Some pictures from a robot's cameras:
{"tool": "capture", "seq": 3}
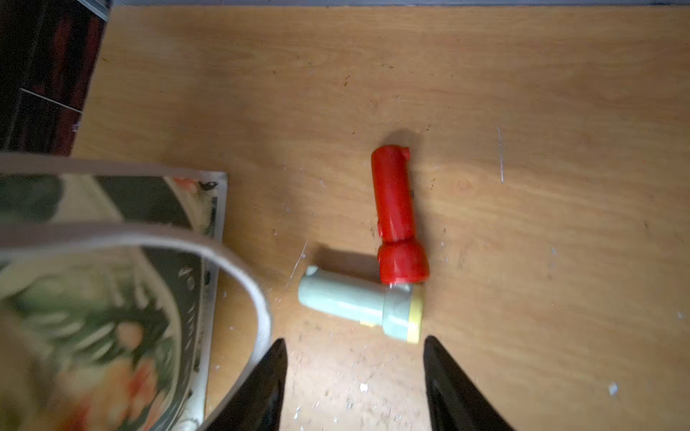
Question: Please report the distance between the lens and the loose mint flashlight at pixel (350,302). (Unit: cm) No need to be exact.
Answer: Approximately 22 cm.

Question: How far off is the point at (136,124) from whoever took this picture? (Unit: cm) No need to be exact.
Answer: Approximately 36 cm.

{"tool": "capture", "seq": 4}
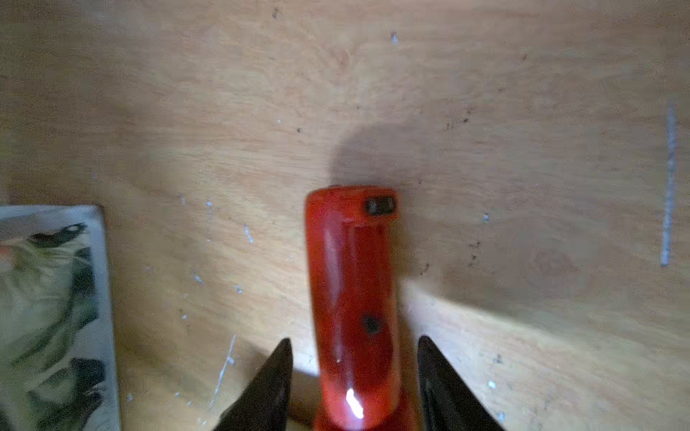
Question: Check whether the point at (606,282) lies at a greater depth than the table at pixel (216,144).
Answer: No.

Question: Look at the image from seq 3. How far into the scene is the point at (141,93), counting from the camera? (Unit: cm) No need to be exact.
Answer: Approximately 36 cm.

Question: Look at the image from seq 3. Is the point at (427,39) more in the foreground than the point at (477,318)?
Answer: No.

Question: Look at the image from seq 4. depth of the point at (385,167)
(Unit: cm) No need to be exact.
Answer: Approximately 11 cm.

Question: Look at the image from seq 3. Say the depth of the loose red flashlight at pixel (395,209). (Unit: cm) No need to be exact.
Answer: Approximately 22 cm.

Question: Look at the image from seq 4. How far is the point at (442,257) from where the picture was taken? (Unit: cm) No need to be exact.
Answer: Approximately 11 cm.

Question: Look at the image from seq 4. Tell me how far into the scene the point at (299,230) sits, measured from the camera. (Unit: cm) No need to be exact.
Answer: Approximately 13 cm.

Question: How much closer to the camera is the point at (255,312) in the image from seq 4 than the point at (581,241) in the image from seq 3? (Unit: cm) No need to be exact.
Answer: 6 cm.

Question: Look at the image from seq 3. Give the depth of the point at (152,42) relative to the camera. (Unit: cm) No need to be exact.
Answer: Approximately 37 cm.

